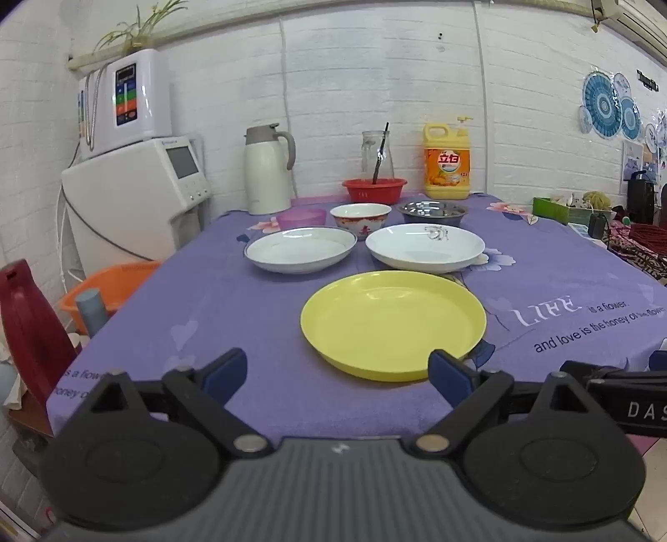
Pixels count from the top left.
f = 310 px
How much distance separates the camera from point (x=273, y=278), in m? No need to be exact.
approximately 0.43 metres

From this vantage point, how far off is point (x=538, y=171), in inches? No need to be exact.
approximately 38 inches

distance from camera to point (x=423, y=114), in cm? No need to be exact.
approximately 88 centimetres

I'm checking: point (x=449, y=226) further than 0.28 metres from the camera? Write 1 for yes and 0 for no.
1

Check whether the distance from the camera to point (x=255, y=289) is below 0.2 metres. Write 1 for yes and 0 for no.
0

